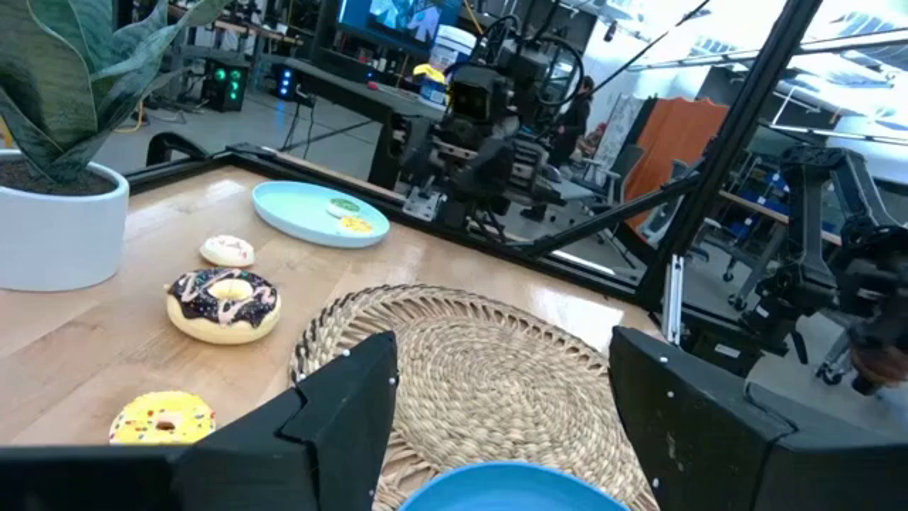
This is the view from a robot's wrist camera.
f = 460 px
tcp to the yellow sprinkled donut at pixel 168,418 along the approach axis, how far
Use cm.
Roughly 11 centimeters
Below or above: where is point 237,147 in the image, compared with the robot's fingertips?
Above
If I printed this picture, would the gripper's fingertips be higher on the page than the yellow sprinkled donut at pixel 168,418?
Yes
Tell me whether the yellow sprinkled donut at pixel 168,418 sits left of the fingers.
Yes
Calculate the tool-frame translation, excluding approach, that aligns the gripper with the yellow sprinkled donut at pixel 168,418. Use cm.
17 centimeters to the left; 11 centimeters down
